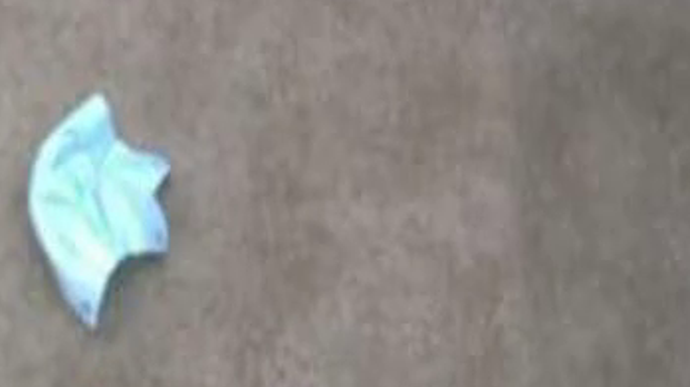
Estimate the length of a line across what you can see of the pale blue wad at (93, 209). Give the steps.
True size: about 9.0 cm
Edges: (36, 152), (141, 257)
Size in the image = sqrt((141 - 36)^2 + (257 - 152)^2) = 148 px
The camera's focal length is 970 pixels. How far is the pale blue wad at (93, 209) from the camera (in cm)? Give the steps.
Depth = focal length * true size / size in the image = 970 * 9.0 / 148 = 59.0 cm
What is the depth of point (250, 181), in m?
0.683
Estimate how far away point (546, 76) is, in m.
0.785
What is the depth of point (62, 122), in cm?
69.0
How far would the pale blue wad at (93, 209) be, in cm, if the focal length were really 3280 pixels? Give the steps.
Depth = focal length * true size / size in the image = 3280 * 9.0 / 148 = 199.5 cm
